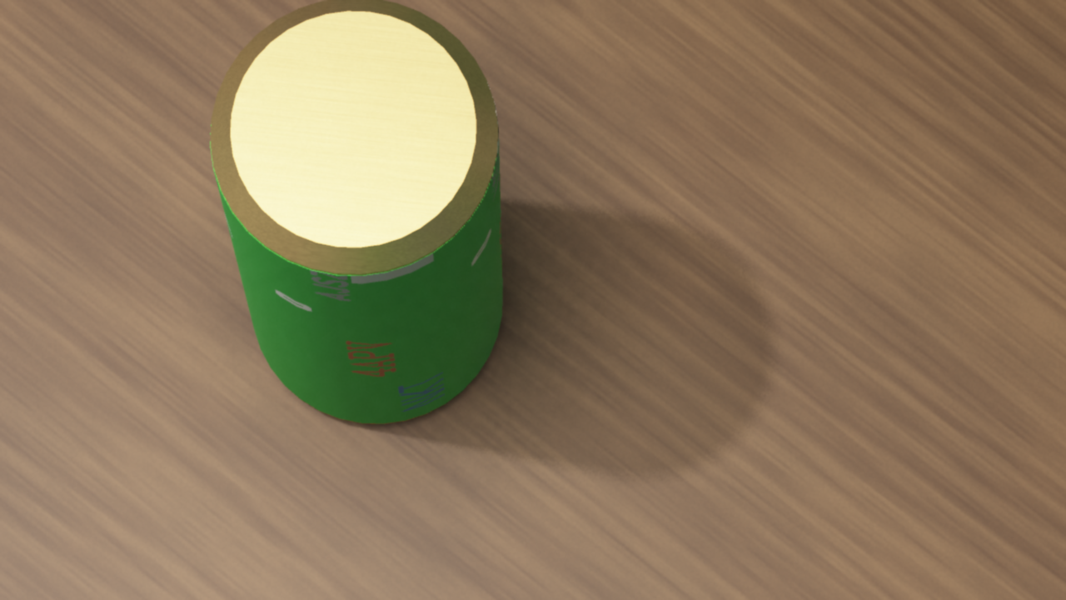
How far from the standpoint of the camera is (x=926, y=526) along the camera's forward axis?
927 mm

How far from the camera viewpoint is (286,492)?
928 mm

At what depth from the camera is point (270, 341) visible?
2.941 feet

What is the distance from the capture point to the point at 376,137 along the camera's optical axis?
808 millimetres

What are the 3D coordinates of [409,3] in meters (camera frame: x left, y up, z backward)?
(0.027, 0.064, -0.955)

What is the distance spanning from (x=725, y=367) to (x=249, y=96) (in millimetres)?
164

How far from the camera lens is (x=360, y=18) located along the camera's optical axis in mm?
813

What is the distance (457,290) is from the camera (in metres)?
0.847

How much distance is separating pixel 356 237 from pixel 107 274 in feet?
0.488

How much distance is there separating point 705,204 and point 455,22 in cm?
6.7

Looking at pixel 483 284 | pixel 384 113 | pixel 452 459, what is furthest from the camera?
pixel 452 459

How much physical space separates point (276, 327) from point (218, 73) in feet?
0.314

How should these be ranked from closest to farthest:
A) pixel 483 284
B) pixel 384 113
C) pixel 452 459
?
1. pixel 384 113
2. pixel 483 284
3. pixel 452 459

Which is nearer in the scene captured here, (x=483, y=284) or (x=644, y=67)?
(x=483, y=284)

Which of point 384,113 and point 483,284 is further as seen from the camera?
point 483,284

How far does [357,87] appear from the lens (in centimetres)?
81.0

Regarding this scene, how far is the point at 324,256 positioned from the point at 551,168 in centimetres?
14.9

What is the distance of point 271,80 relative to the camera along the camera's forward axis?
81.0 centimetres

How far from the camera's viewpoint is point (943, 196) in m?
0.944

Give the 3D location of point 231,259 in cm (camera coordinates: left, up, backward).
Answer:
(6.4, 0.9, -94.1)

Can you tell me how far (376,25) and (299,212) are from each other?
38mm

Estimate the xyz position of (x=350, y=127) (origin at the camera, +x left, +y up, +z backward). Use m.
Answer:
(0.033, 0.031, -0.808)

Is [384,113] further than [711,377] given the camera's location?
No
